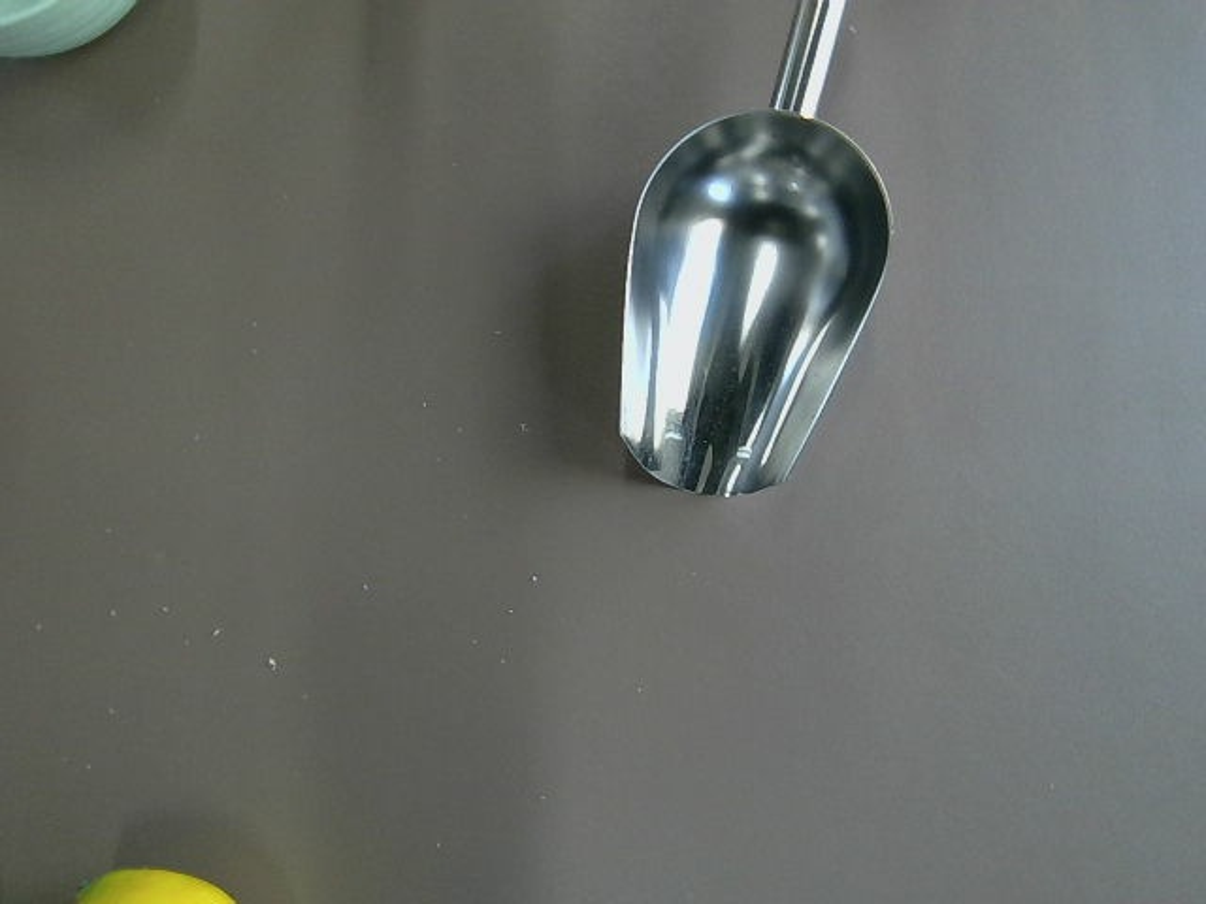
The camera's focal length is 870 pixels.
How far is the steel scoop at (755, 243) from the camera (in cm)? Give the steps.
Actual span ≈ 9.3 cm
Edges: (636, 224), (882, 265)
Apparent span = √((882 − 636)² + (265 − 224)²) = 249 px
Distance = focal length × actual span ÷ apparent span = 870 × 9.3 ÷ 249 = 32.5 cm
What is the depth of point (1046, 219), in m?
0.36
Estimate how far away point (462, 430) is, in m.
0.36
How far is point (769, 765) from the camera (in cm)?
34.2
